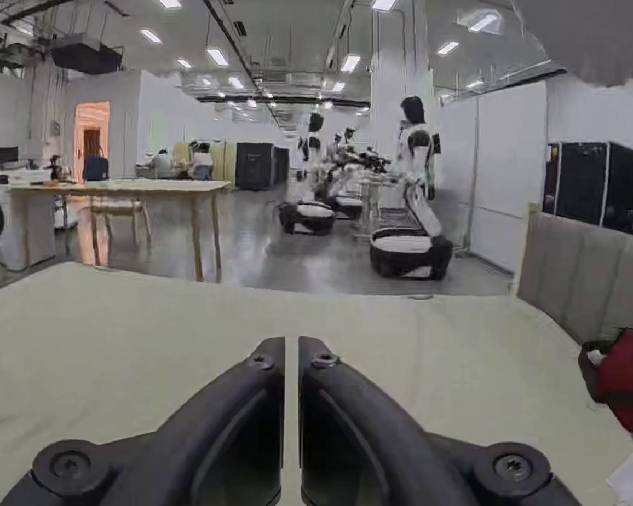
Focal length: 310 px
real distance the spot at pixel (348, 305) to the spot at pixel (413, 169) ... 1.7 meters
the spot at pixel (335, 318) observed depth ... 1.0 meters
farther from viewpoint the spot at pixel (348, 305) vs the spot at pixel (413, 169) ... The spot at pixel (413, 169)
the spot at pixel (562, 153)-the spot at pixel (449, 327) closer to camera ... The spot at pixel (449, 327)
